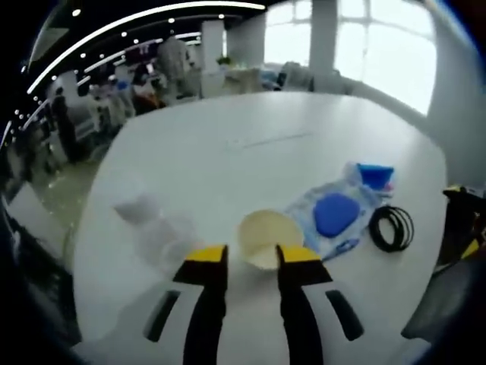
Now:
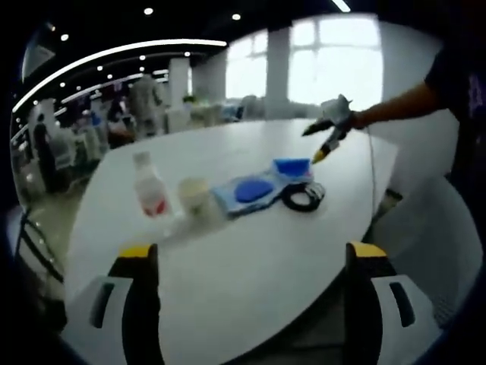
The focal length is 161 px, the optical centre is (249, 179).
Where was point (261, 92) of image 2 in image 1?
[304, 60]
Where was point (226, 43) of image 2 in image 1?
[265, 7]
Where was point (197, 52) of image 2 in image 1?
[232, 14]
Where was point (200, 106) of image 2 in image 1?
[236, 69]
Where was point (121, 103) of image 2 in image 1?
[149, 65]
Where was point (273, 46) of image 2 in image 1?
[318, 14]
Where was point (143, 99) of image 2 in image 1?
[172, 61]
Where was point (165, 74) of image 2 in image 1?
[197, 37]
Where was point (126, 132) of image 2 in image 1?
[152, 97]
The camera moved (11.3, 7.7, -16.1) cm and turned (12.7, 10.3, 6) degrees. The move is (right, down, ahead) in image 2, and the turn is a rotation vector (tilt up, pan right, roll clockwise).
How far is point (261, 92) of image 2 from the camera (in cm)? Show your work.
Same point in image 1: (304, 60)
Lens distortion: too large to triangulate
Depth ≈ 332.0 cm
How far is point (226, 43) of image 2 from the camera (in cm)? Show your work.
Same point in image 1: (265, 7)
Lens distortion: too large to triangulate
Depth ≈ 351.6 cm
